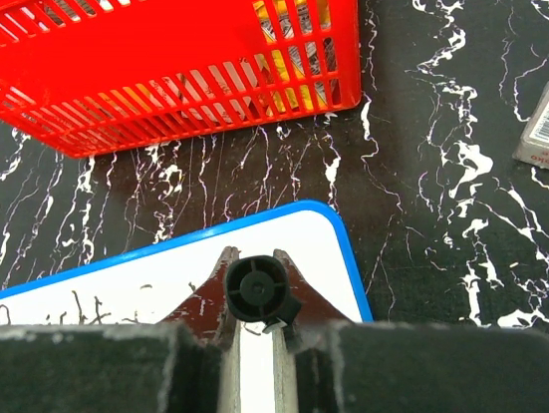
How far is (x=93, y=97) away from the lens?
386mm

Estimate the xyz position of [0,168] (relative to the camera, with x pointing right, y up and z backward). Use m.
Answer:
(-0.411, 0.058, -0.570)

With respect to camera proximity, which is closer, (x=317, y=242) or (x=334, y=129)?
(x=317, y=242)

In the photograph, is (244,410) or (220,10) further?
(220,10)

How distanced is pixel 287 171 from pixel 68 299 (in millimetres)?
235

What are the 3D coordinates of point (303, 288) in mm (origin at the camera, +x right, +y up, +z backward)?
(8, -22, -106)

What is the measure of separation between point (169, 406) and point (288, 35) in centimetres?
32.1

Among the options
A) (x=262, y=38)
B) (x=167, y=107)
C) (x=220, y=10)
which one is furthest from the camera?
(x=167, y=107)

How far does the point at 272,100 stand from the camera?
0.388 metres

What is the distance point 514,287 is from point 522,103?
0.173 metres

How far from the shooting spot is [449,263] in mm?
314

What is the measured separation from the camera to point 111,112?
40.8 centimetres

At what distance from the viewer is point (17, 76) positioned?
356mm

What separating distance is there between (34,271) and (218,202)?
0.801 feet

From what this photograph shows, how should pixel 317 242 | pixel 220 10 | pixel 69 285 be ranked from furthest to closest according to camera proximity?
pixel 220 10, pixel 69 285, pixel 317 242

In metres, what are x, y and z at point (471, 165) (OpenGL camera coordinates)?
(0.173, 0.036, -0.345)

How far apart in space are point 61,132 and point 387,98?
36.7 centimetres

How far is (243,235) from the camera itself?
218 mm

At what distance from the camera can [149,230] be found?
42.5 cm

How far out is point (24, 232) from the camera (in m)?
0.489

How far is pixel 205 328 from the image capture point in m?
0.077

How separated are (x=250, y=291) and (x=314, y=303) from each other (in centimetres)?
1.6

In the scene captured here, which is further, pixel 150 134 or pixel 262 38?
pixel 150 134
